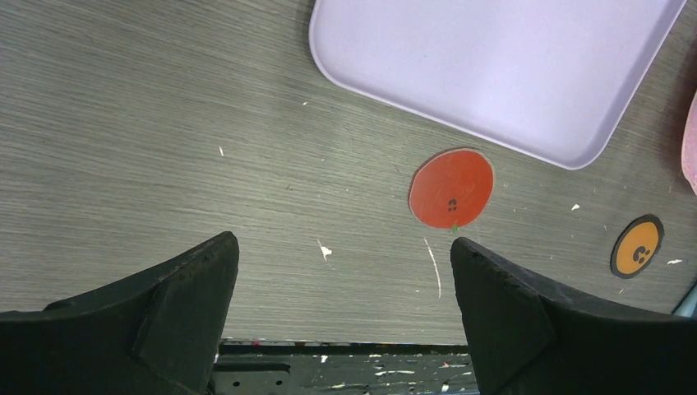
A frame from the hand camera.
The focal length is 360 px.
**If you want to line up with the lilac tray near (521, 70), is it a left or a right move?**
Pretty sure it's right.

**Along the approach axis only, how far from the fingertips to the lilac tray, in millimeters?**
That'd be 194mm.

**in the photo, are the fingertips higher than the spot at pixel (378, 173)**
No.

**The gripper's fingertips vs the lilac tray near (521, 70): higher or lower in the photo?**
The gripper's fingertips are lower in the photo.

